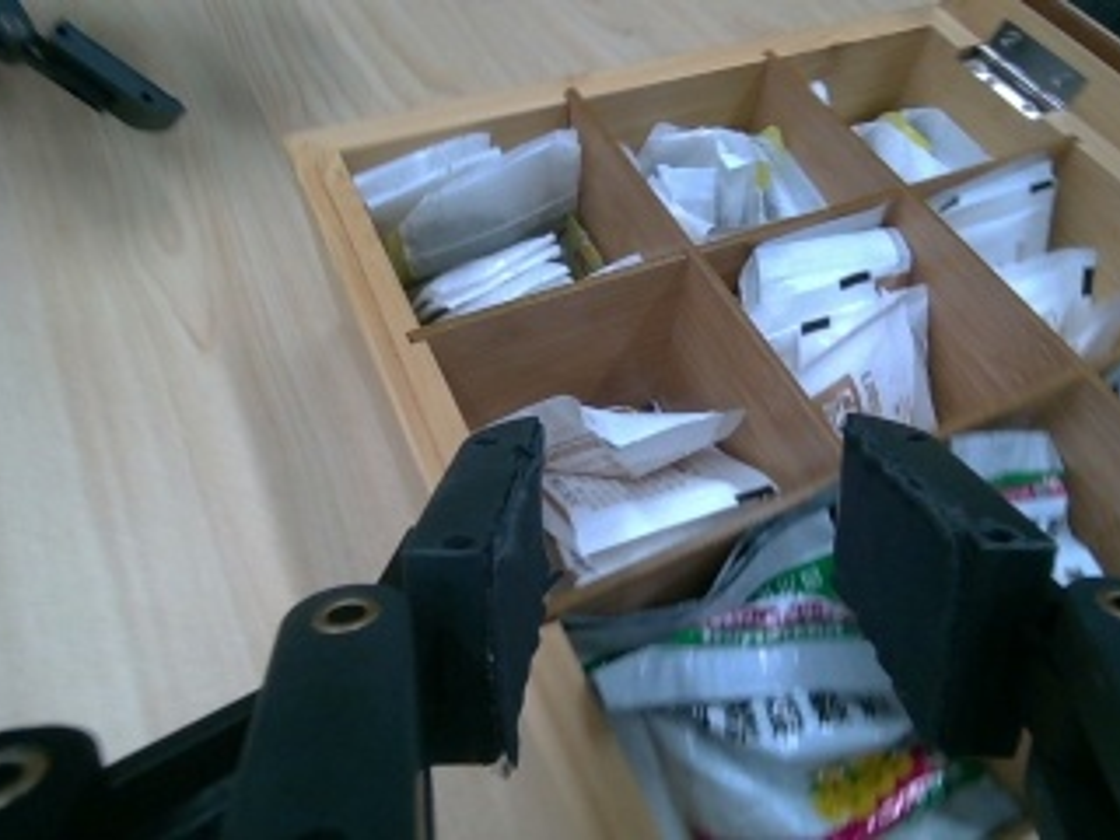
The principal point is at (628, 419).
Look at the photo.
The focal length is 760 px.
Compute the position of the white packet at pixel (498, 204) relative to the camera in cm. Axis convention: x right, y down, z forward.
[-3.7, -6.1, 21.5]

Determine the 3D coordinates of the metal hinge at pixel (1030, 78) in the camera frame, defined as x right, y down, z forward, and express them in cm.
[13.4, -11.3, 25.1]

